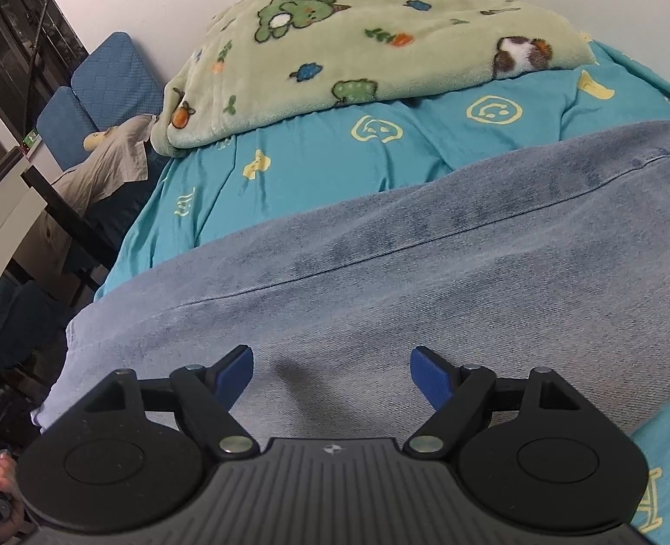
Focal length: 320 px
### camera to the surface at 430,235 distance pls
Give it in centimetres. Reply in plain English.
The surface at 430,235 has a depth from the camera of 19.4 cm.

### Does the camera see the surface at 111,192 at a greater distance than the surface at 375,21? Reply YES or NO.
YES

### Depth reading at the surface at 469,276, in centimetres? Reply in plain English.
The surface at 469,276 has a depth from the camera of 16.7 cm.

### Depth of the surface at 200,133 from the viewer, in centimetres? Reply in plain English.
The surface at 200,133 sits 56.2 cm from the camera.

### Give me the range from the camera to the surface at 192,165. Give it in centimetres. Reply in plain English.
The distance between the lens and the surface at 192,165 is 57.1 cm.

